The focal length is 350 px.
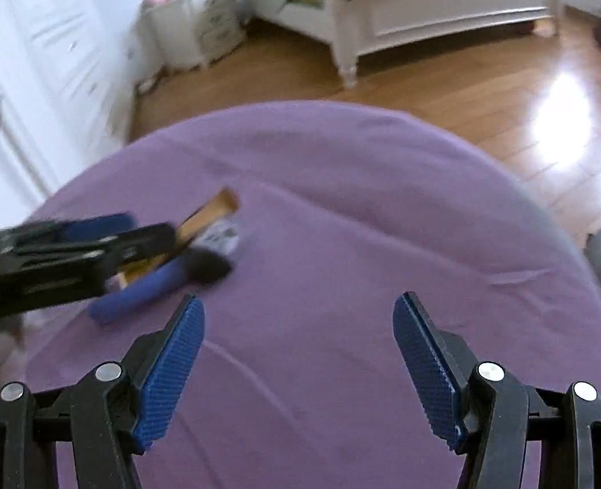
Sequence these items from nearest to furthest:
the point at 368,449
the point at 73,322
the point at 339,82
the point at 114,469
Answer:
the point at 114,469
the point at 368,449
the point at 73,322
the point at 339,82

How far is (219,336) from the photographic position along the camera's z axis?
198mm

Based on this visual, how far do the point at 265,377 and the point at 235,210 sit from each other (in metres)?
0.133

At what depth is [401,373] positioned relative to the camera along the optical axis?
156 millimetres

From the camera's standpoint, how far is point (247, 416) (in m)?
0.160

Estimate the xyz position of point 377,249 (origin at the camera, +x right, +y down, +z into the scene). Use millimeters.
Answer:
(47, 3, 212)

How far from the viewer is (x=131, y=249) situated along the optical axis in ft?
0.591

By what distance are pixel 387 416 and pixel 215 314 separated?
0.385ft

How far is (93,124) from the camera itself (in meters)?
1.172

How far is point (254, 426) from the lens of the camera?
0.510 ft

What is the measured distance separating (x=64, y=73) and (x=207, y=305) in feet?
4.173

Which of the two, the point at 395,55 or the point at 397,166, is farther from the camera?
the point at 395,55

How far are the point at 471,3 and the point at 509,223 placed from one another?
6.531 feet

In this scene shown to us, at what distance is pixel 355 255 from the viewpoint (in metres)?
0.214

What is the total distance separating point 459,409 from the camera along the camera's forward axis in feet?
0.220

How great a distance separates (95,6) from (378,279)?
234.2cm

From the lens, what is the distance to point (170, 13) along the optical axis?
198.9cm

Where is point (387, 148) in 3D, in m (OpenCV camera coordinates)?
(0.068, -0.074, 0.263)

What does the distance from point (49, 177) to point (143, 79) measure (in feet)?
6.377

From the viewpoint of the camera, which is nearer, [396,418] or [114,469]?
[114,469]

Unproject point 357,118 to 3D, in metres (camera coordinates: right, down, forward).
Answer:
(0.052, -0.112, 0.297)

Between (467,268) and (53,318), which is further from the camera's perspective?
(53,318)

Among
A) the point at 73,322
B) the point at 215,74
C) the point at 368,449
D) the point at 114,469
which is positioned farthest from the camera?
the point at 215,74
